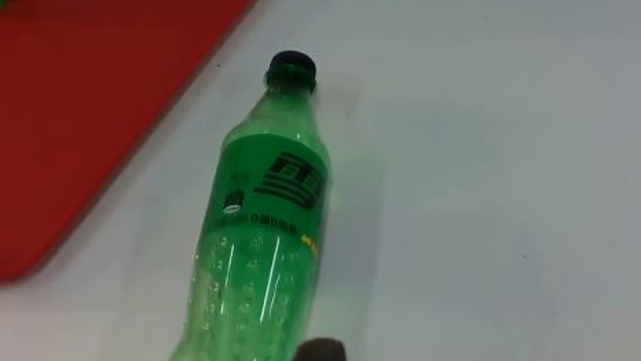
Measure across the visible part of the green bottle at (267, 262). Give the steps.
True span ≈ 5.9 cm
Edge pixels: (199, 245), (315, 275)
Span in the image = √((315 - 199)² + (275 - 245)²) = 120 px
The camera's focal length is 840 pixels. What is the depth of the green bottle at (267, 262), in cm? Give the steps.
Distance from the camera = focal length × true span / span in the image = 840 × 5.9 / 120 = 41.3 cm
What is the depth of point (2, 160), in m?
0.51
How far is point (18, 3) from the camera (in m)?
0.61
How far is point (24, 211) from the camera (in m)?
0.49
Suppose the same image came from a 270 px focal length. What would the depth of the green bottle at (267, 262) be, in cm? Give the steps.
Distance from the camera = focal length × true span / span in the image = 270 × 5.9 / 120 = 13.3 cm
